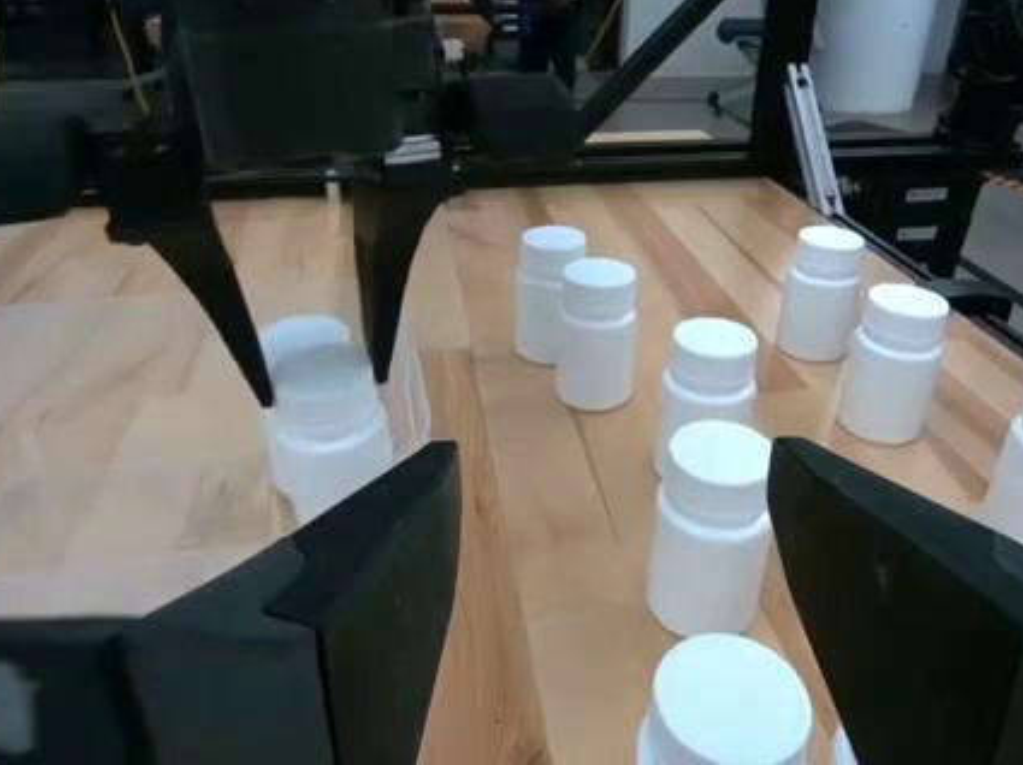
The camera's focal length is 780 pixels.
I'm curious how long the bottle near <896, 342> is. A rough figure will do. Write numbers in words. Eight centimetres.
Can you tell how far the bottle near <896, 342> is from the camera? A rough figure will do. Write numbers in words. Thirty-five centimetres.
